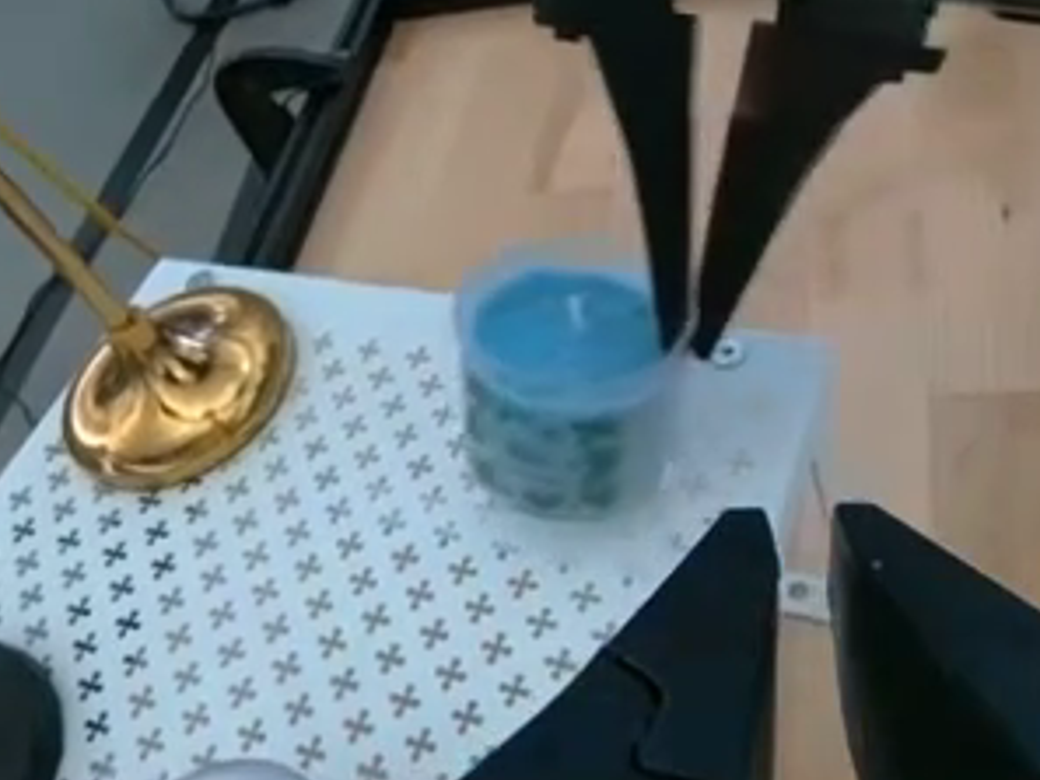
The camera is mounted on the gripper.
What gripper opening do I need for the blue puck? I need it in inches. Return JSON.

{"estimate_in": 1.7}

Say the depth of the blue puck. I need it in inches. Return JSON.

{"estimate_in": 9.5}

